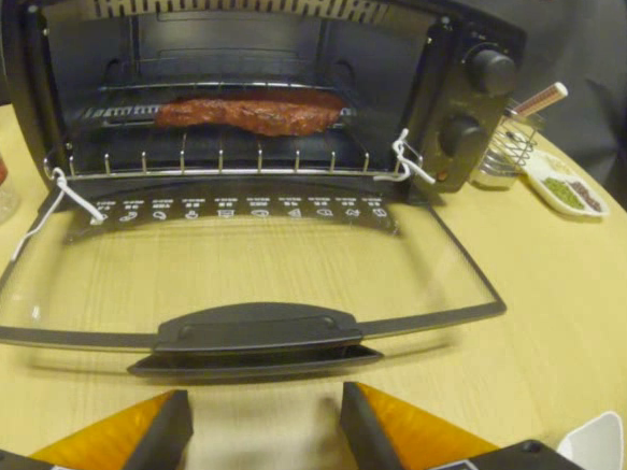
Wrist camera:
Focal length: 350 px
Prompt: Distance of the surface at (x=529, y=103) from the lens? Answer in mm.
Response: About 269 mm

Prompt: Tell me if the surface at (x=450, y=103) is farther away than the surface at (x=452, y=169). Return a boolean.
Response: False

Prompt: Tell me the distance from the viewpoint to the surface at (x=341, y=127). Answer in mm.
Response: About 295 mm

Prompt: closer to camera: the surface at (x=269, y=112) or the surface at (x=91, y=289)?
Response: The surface at (x=91, y=289)

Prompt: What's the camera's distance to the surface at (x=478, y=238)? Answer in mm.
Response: About 285 mm

